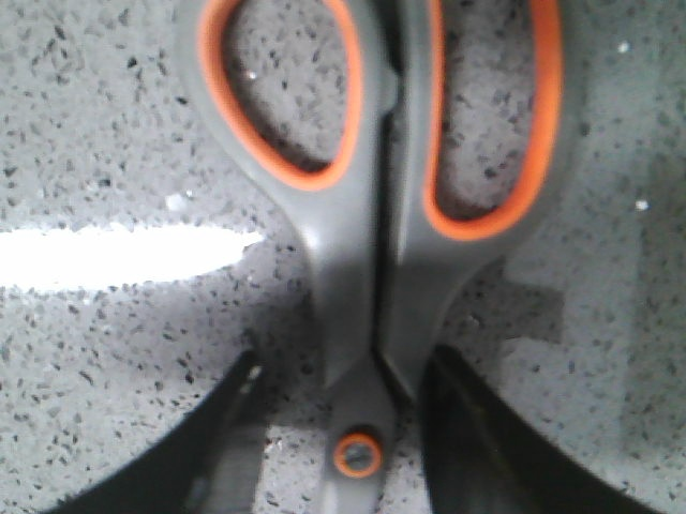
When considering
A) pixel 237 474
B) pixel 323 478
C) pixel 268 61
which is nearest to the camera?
pixel 237 474

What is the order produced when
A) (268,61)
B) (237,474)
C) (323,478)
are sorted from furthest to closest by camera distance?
(323,478) > (268,61) > (237,474)

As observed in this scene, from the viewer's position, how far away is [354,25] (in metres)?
0.10

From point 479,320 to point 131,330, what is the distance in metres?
0.08

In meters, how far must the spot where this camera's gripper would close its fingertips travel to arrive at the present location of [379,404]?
0.008

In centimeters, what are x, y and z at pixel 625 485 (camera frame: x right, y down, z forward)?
(6.8, 5.9, 13.0)

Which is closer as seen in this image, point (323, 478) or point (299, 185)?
point (299, 185)

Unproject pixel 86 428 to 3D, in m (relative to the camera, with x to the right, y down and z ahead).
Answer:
(-0.063, 0.044, 0.128)

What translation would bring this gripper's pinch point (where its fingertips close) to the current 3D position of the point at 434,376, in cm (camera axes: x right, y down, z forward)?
(1.7, -0.6, -1.4)

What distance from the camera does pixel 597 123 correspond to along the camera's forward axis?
0.11 m

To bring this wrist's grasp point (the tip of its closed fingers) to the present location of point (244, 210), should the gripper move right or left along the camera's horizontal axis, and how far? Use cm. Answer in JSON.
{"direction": "left", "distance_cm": 2.3}

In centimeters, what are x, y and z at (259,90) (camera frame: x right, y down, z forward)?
(-1.8, -3.3, 11.0)

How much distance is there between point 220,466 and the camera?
0.08 m

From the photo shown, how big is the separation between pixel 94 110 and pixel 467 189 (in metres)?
0.08

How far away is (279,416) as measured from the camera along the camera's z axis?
12.7 centimetres

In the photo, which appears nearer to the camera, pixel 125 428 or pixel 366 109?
pixel 366 109

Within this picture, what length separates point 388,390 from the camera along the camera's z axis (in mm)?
118

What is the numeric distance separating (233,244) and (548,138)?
2.75 inches

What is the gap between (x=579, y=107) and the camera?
0.11 metres

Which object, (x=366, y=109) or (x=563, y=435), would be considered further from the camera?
(x=563, y=435)

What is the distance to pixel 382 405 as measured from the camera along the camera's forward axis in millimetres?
118

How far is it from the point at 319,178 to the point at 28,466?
10.2 centimetres

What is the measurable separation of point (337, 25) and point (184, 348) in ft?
0.26

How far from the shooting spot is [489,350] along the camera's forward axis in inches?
4.83

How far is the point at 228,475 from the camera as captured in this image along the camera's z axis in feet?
0.27

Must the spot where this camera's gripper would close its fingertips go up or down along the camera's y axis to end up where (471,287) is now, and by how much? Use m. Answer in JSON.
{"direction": "up", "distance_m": 0.022}

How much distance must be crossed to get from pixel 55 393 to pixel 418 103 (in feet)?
0.35
